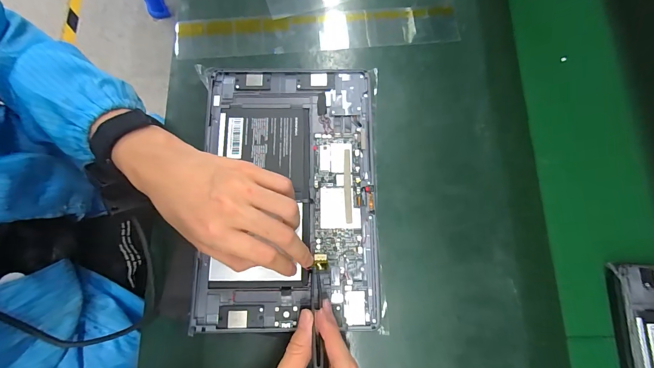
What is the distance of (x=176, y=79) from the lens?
14.01 inches

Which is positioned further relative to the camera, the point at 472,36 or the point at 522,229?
the point at 472,36

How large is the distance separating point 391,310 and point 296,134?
0.194 meters

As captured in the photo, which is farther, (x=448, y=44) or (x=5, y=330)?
(x=448, y=44)

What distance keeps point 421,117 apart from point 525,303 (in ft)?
0.671

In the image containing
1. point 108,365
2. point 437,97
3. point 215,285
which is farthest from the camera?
point 108,365

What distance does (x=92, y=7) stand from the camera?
1304 millimetres

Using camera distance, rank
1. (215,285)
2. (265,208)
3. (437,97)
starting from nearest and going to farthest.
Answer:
(265,208), (215,285), (437,97)

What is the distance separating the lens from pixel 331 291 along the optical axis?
0.293 metres

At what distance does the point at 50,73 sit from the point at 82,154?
0.073 m

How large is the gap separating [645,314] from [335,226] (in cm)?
30.0

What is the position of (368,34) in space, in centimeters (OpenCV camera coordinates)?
(4.7, -17.2, 37.1)

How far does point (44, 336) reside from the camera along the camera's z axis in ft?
0.958

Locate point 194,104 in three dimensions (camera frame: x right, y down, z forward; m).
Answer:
(-0.143, -0.085, 0.347)

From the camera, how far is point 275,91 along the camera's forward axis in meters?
0.337

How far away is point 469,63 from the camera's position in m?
0.357

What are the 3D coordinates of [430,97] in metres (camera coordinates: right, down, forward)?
(0.111, -0.092, 0.345)

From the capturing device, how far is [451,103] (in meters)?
0.344

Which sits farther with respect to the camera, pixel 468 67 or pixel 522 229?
pixel 468 67

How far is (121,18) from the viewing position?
4.225 feet

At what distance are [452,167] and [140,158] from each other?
290mm

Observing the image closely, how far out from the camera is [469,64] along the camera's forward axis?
357 millimetres

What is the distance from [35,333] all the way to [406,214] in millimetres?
359
